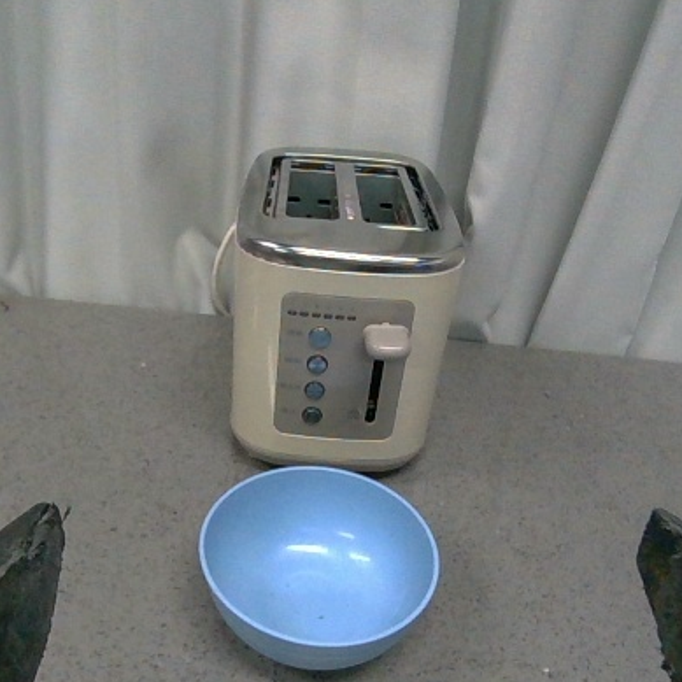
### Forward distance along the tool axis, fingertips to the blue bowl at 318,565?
Looks like 25.7 cm.

